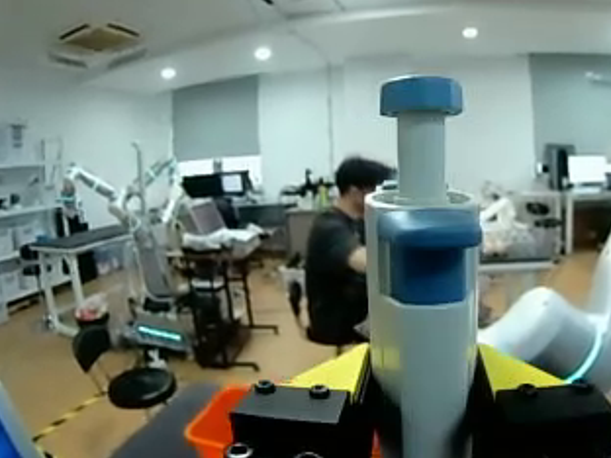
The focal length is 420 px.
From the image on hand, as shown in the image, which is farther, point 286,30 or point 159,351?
point 286,30

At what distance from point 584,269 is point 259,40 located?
413.5cm

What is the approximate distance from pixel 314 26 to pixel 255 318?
8.867 ft

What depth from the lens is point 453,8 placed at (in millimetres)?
3140

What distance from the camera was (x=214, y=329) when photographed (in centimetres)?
278.1

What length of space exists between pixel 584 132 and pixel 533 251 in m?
3.931

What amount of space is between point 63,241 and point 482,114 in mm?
4800

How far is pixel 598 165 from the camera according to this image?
4.200 m

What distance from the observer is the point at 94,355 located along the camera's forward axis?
157.9cm

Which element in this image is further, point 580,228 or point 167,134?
point 167,134

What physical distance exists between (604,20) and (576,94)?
1506 millimetres

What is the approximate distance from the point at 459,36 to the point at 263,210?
3.298 m

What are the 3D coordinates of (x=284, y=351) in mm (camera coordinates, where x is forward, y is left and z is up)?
(2687, 163, -804)

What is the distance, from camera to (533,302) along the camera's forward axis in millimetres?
439

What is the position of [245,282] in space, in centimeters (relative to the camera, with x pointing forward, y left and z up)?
(315.7, 46.6, -40.9)

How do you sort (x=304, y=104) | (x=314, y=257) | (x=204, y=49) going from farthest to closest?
(x=304, y=104), (x=204, y=49), (x=314, y=257)

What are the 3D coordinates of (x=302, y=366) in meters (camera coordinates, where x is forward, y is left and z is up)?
(2.443, 0.049, -0.833)

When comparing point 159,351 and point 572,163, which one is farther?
point 572,163

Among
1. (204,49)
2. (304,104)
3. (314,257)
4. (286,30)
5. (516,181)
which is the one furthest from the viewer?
(304,104)

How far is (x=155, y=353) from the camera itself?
2.609m

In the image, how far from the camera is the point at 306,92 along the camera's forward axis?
5.364 m

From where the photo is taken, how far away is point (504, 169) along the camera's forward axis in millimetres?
4764

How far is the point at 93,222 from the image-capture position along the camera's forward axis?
16.322ft
